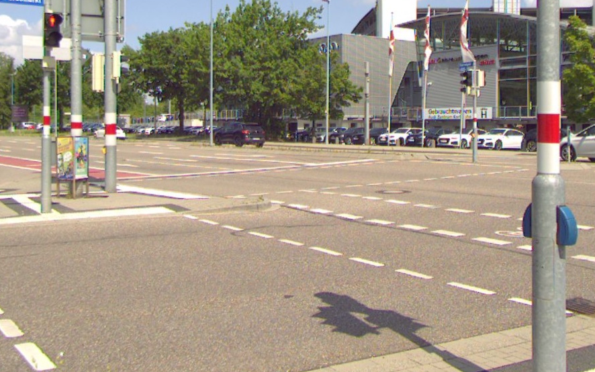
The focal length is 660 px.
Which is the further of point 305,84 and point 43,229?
point 305,84

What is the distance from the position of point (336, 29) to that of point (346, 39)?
1904 mm

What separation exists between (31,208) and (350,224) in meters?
5.26

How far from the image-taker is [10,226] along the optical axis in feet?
29.9

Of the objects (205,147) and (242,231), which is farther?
(205,147)

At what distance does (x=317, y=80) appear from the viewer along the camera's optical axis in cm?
5088

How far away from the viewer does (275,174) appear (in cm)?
1815

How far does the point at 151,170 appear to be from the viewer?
20712 mm

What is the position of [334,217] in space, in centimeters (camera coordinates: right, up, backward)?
(55, -46, -1029)

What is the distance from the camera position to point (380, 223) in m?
9.75

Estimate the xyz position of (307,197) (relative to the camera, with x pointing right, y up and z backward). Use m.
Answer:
(0.19, -0.21, -12.57)

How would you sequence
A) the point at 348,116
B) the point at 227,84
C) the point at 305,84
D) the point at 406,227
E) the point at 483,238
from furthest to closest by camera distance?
the point at 348,116 → the point at 227,84 → the point at 305,84 → the point at 406,227 → the point at 483,238

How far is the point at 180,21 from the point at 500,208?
58299 millimetres

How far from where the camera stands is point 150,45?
63739 mm

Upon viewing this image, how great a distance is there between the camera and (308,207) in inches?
447

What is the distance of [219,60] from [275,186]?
1591 inches

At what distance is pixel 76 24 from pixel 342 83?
121 feet

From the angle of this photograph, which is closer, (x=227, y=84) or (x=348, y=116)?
(x=227, y=84)

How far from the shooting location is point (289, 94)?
50.8 m

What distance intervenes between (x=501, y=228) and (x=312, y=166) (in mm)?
11813

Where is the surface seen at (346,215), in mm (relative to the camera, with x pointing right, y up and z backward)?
(765, -433, -10788)

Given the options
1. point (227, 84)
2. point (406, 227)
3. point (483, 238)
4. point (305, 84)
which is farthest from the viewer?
point (227, 84)

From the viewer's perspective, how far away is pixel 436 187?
14395 millimetres
